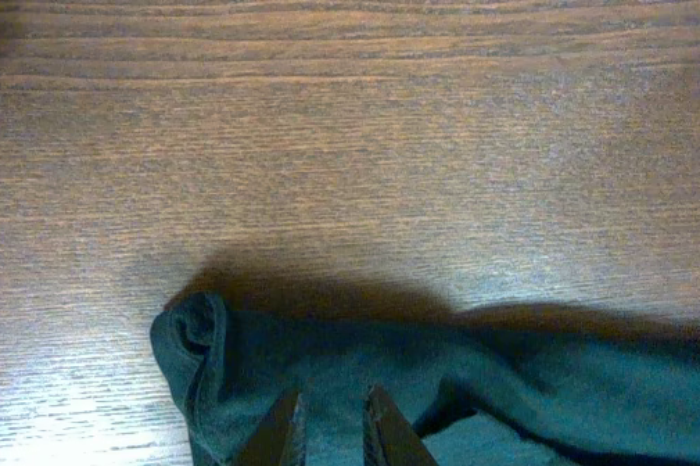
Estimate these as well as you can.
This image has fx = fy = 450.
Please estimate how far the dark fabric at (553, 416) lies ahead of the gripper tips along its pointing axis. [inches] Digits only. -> 2.6
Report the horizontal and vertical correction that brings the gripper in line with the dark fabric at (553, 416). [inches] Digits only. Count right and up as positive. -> (3.5, -2.8)
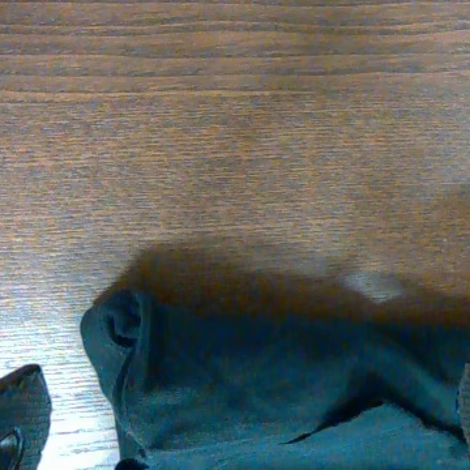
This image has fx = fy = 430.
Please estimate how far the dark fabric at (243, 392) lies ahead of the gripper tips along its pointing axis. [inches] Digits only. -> 2.3
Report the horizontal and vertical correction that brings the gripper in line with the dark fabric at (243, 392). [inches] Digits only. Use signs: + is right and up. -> (-0.2, -2.5)
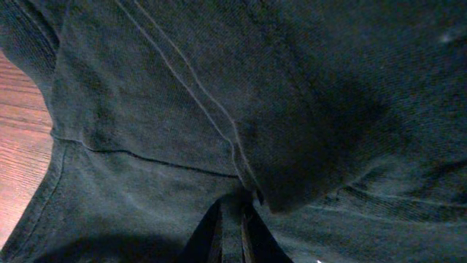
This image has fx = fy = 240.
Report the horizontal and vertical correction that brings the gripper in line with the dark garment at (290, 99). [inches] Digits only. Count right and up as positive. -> (0.8, 1.9)
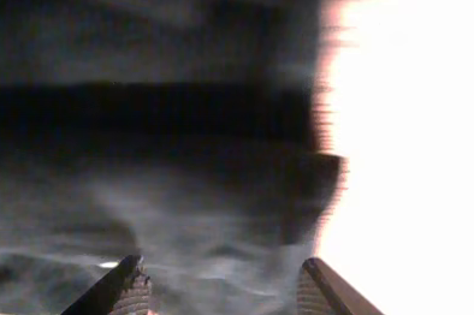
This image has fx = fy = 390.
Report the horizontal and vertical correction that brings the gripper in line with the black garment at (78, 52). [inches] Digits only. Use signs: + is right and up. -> (-1.1, 2.1)
